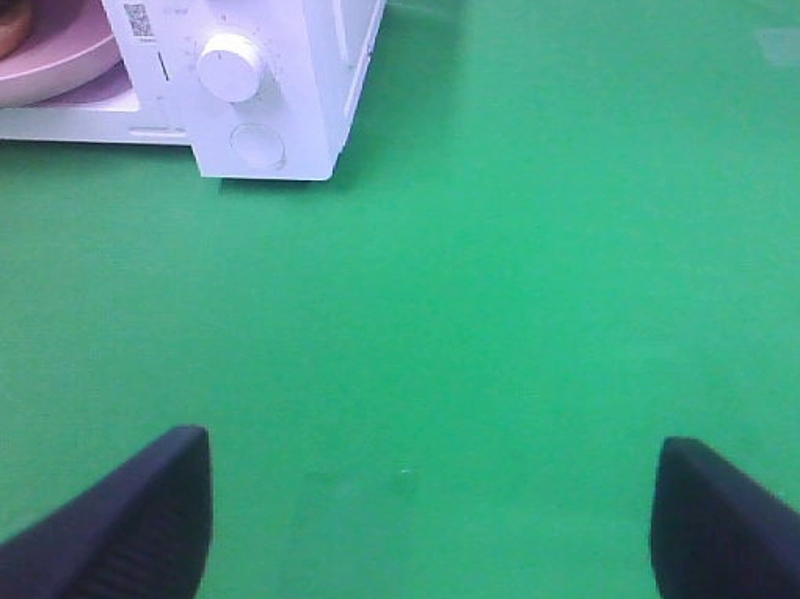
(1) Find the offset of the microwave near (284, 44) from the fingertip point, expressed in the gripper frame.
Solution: 8.2 centimeters to the left, 3.8 centimeters up, 37.6 centimeters forward.
